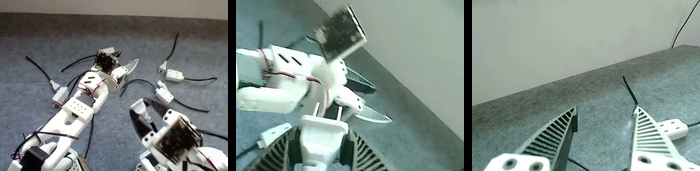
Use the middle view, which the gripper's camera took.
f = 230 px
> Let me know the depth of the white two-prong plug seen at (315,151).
Around 4.3 inches
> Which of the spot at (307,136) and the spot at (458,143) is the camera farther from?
The spot at (458,143)
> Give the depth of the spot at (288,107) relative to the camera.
Around 7.6 inches
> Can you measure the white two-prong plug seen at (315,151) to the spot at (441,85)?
Around 19.4 inches
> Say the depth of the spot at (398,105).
Around 20.1 inches
